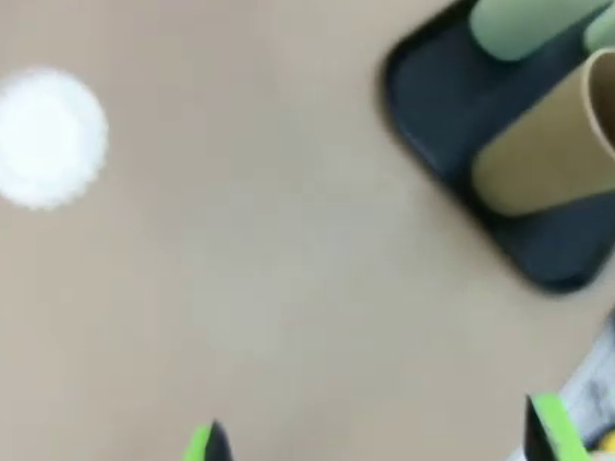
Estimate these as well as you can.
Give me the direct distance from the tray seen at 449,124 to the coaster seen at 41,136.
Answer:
0.321 m
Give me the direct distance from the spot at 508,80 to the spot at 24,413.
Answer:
0.479 m
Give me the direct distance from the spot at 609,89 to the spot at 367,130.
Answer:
0.187 m
